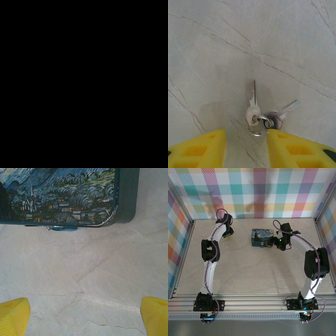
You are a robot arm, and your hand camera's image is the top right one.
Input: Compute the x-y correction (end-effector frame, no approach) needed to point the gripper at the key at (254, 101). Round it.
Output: Right by 1 centimetre, up by 2 centimetres
